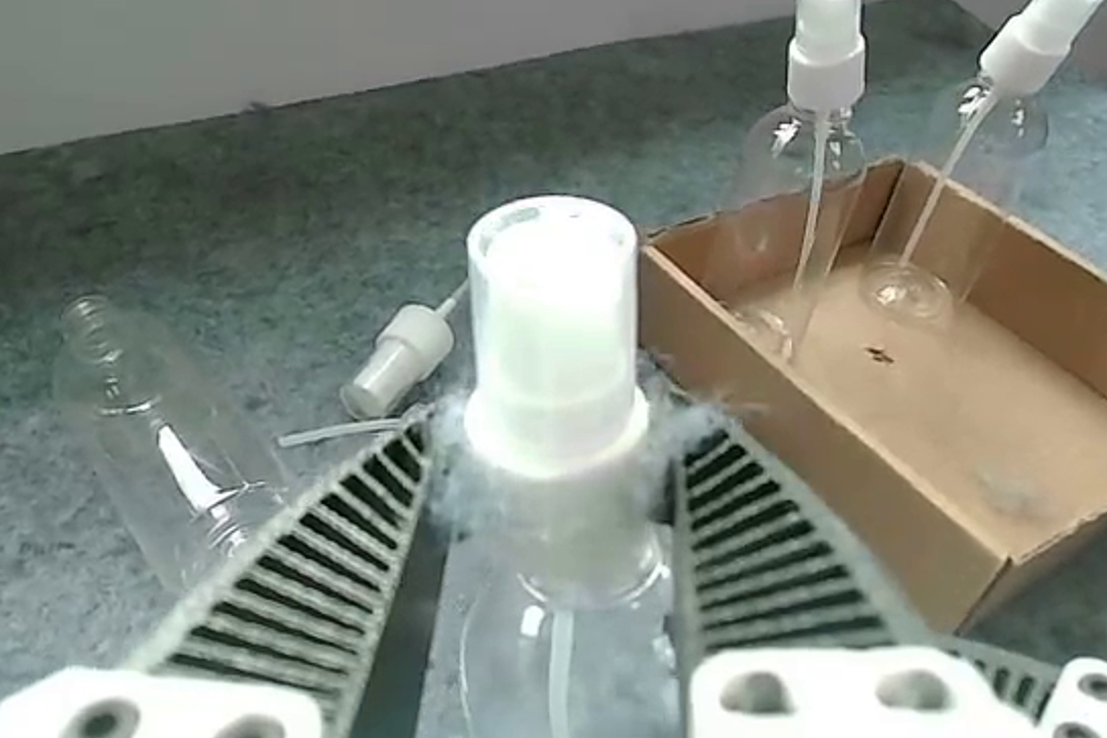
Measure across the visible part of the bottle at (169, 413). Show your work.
Physical size ≈ 4.7 cm
Edge pixels: (98, 473), (209, 380)
Size in the image = √((209 − 98)² + (473 − 380)²) = 145 px
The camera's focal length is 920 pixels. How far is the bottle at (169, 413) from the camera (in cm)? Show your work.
Distance = focal length × physical size ÷ size in the image = 920 × 4.7 ÷ 145 = 29.8 cm
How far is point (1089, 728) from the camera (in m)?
0.113
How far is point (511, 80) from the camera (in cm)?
52.1
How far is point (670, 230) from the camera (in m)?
0.345
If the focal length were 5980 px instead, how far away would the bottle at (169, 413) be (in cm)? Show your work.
Distance = focal length × physical size ÷ size in the image = 5980 × 4.7 ÷ 145 = 193.8 cm
